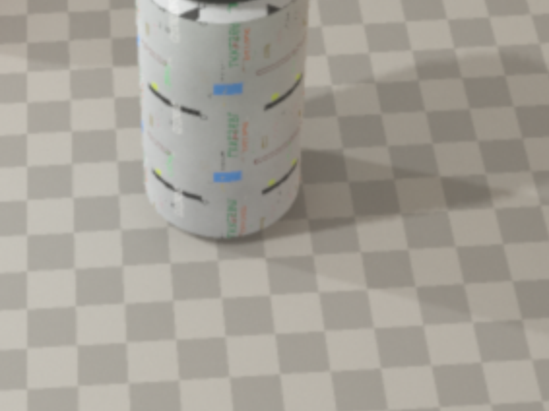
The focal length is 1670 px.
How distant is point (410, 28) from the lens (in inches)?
32.28

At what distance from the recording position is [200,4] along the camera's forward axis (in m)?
0.627

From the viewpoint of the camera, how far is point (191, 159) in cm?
68.7

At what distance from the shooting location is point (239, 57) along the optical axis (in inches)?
25.24

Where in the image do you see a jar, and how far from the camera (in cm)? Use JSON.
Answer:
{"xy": [222, 53], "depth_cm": 63.8}

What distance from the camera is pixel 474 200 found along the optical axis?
2.448 ft

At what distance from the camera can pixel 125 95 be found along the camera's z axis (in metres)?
0.784
